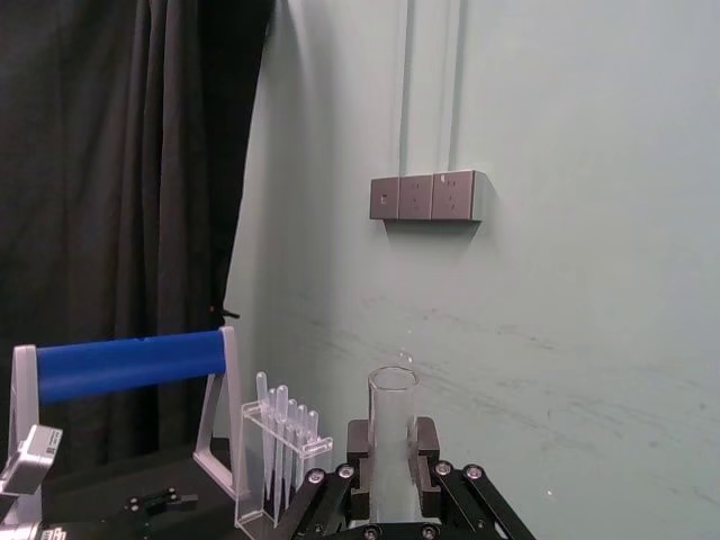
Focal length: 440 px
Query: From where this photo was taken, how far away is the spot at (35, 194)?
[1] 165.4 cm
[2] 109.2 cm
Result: [2]
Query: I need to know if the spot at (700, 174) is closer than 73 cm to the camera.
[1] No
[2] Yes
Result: [2]
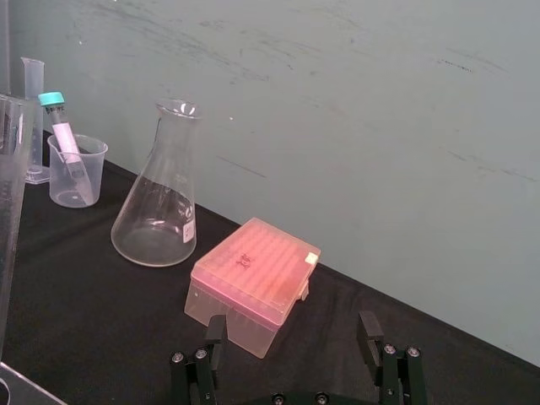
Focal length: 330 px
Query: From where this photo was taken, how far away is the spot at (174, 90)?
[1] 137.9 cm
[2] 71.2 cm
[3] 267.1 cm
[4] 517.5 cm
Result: [2]
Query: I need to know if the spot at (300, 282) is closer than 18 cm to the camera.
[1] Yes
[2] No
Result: [2]
